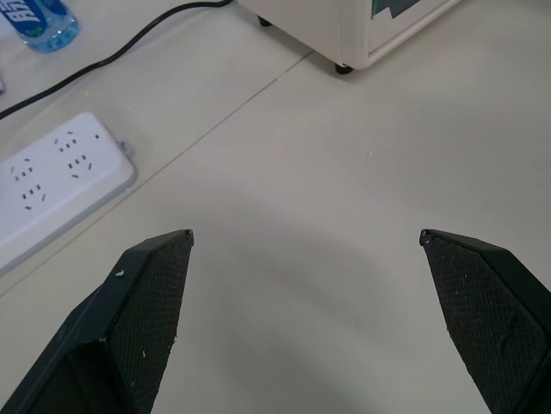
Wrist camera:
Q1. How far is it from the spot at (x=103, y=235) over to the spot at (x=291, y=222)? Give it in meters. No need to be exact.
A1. 0.15 m

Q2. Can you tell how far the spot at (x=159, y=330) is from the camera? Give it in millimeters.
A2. 75 mm

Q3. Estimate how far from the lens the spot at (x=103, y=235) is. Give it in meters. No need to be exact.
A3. 0.26 m

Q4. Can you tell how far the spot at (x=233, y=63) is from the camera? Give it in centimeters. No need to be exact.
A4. 32 cm

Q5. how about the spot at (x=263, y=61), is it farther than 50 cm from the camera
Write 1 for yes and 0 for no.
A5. 0

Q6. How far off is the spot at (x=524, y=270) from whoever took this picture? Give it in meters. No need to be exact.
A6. 0.07 m

